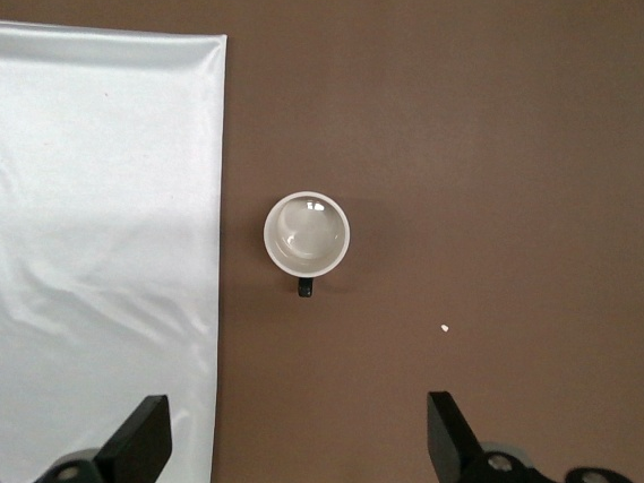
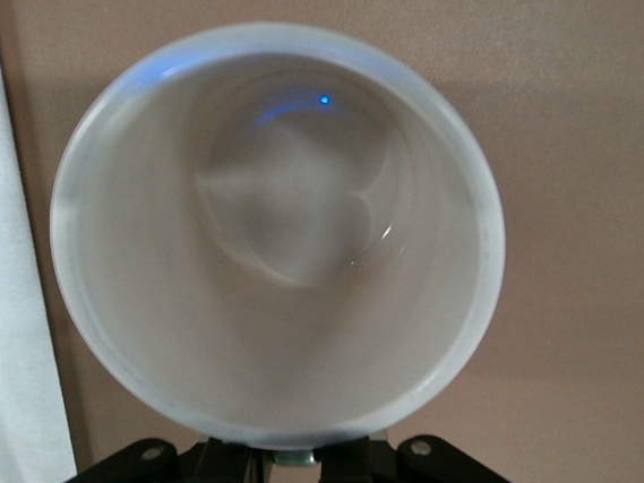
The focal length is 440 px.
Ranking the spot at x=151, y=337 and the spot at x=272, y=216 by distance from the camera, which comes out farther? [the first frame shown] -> For the spot at x=151, y=337 versus the spot at x=272, y=216, the deeper object is the spot at x=151, y=337.
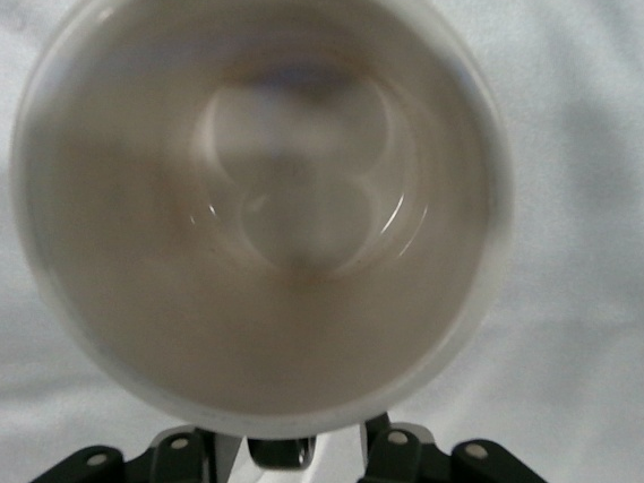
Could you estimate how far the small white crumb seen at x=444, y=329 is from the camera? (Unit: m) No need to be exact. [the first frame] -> The small white crumb seen at x=444, y=329 appears at a camera distance of 0.58 m.
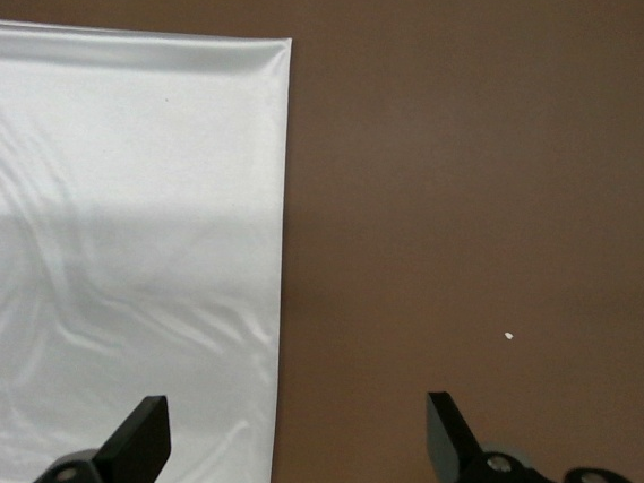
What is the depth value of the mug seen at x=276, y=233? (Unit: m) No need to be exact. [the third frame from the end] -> The depth of the mug seen at x=276, y=233 is 0.18 m.
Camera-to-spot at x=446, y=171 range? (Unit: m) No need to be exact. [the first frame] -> Seen from the camera, the spot at x=446, y=171 lies at a depth of 0.55 m.
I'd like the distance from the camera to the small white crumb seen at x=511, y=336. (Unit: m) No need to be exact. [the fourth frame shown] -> The small white crumb seen at x=511, y=336 appears at a camera distance of 0.57 m.
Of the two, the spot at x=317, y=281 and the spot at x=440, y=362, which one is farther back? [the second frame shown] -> Depth comparison of the spot at x=317, y=281 and the spot at x=440, y=362: the farther is the spot at x=317, y=281.
